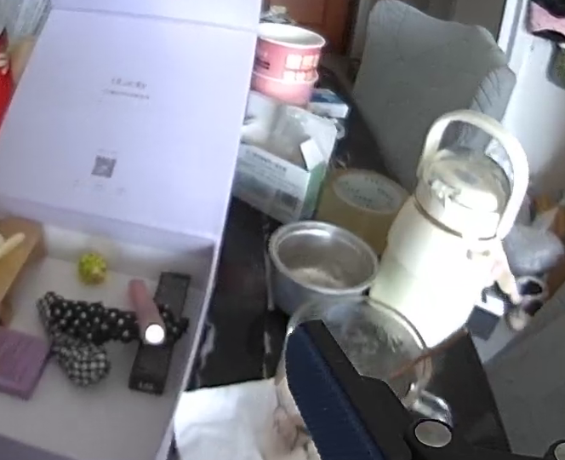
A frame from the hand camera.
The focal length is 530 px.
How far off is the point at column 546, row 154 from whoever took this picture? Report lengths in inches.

I'd say 81.3 inches.

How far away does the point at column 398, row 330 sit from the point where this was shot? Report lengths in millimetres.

316 millimetres.

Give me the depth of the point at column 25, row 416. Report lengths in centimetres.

31.0 centimetres.

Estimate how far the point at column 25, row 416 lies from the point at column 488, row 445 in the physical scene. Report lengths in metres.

I'd say 0.353 metres.

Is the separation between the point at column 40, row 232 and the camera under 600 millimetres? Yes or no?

Yes.

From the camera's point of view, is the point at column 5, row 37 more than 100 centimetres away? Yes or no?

No.

